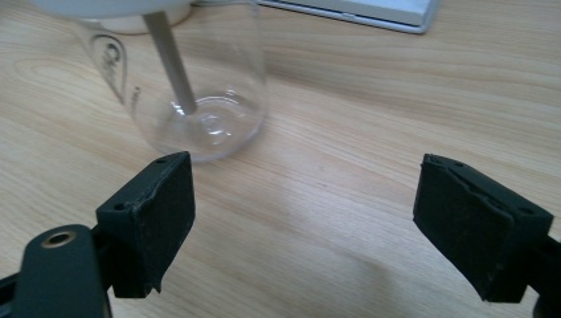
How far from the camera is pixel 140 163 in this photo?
15.9cm

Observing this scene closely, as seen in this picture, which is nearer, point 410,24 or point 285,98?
point 285,98

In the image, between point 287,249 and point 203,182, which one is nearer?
point 287,249

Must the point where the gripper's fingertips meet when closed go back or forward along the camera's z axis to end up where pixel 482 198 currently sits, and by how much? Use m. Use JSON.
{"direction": "back", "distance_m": 0.046}

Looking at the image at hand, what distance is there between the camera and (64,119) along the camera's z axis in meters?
0.184

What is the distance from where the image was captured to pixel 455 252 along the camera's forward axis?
7.4cm

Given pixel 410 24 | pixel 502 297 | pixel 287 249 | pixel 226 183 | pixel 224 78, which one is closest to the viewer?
pixel 502 297

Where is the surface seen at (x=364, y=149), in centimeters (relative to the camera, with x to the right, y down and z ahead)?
(4.5, -0.5, 15.4)

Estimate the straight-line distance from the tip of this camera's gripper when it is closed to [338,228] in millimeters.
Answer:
34

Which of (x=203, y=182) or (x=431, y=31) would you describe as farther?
(x=431, y=31)

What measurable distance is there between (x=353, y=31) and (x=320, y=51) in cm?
3.7

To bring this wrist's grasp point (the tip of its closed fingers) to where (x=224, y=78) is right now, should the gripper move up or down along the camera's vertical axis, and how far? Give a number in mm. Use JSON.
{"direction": "up", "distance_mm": 56}

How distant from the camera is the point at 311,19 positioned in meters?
0.238

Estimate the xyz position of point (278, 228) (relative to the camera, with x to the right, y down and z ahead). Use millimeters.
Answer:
(-1, 32, 130)

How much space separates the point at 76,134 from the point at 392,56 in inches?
8.44

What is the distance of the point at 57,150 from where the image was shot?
6.64 inches

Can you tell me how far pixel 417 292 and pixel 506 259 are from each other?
5.8cm

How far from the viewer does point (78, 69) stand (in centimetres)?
21.8

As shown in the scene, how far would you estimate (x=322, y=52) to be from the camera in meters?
0.210

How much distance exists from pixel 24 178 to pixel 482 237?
0.687 feet

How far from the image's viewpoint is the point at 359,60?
201 millimetres

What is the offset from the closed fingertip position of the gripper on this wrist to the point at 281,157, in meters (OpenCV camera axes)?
(-0.008, -0.007, 0.042)

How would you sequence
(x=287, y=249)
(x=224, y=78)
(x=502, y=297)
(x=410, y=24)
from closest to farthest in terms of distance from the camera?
1. (x=502, y=297)
2. (x=287, y=249)
3. (x=224, y=78)
4. (x=410, y=24)

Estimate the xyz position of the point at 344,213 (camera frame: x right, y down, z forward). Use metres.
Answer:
(0.030, 0.025, 0.133)

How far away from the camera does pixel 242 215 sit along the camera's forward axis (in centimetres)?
13.5

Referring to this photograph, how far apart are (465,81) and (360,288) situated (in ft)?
0.489

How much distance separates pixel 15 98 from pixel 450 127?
285mm
